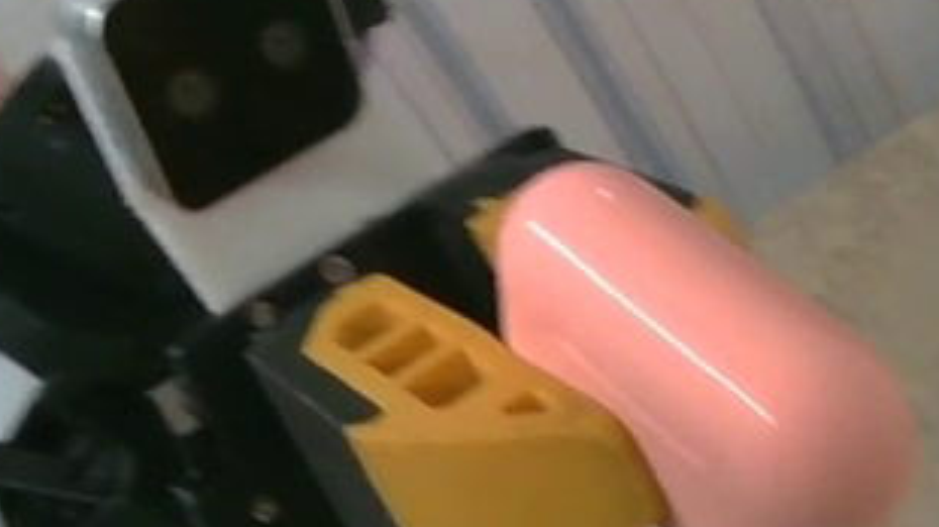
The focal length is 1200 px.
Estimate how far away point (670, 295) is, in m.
0.139
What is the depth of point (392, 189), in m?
0.226
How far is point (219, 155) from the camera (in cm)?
20.3
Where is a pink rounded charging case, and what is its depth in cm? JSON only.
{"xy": [773, 425], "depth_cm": 12.8}
